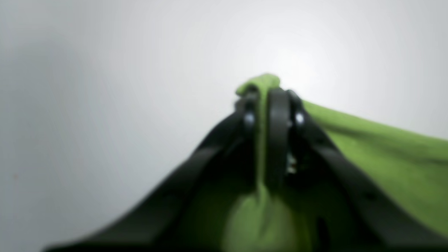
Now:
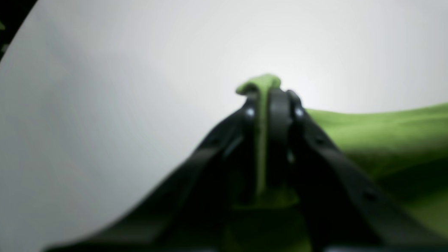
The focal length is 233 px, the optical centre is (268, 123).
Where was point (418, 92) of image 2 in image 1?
out of view
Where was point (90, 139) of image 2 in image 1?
[25, 211]
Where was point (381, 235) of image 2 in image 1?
on the gripper
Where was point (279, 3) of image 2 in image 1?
out of view
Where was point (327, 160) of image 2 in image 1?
on the gripper
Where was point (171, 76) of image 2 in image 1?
[154, 92]
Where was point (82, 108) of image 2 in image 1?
[6, 150]
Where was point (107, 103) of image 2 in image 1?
[46, 142]
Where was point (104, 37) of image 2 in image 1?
[32, 9]
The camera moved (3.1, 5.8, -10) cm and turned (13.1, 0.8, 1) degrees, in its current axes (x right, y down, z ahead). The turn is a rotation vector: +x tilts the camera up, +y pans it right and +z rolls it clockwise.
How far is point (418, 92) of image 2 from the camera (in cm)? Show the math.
In image 1: out of view, so can't triangulate
Estimated depth ≈ 21.4 cm
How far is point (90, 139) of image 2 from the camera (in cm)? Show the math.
In image 1: (25, 211)
Lens distortion: too large to triangulate
Estimated depth ≈ 20.2 cm
